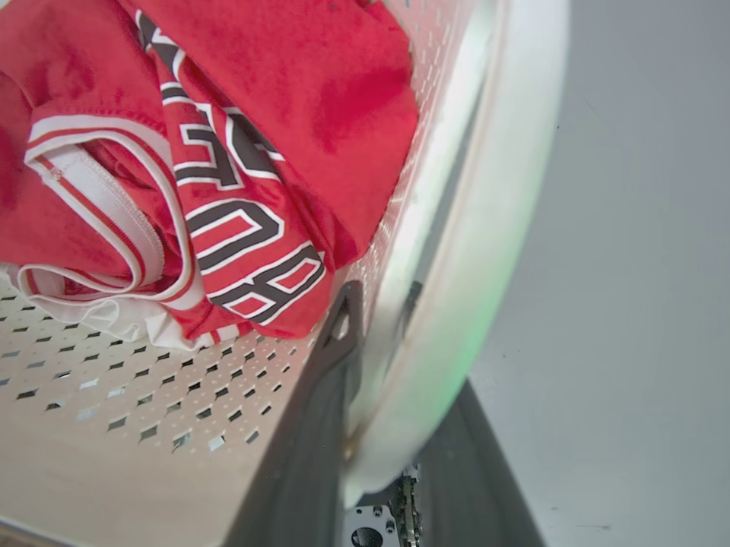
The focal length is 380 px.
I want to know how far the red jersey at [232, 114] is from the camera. 15.6 cm
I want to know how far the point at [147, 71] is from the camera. 16.3 cm
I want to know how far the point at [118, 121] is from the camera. 16.6 cm
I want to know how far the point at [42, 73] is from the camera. 16.5 cm
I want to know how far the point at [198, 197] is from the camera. 15.5 cm
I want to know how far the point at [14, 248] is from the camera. 17.3 cm
